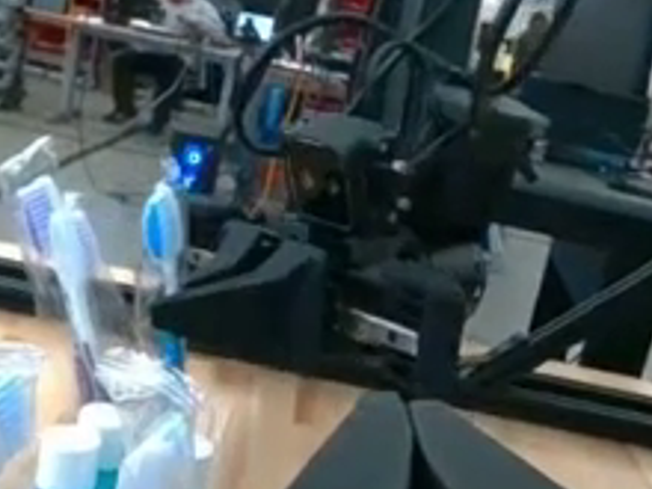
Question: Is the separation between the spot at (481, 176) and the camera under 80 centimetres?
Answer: yes

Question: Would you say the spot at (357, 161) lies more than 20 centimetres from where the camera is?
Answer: yes

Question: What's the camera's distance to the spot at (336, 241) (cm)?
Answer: 47.1 centimetres

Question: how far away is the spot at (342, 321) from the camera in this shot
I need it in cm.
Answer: 45.9 centimetres

